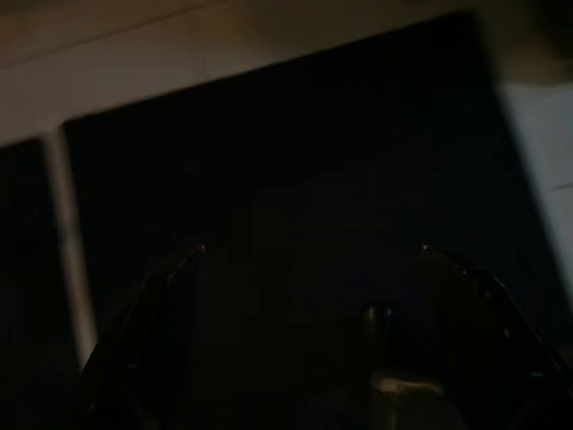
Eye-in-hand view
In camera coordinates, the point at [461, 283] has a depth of 9 centimeters.
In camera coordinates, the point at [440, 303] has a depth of 9 centimeters.
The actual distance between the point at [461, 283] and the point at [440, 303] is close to 1 centimeter.
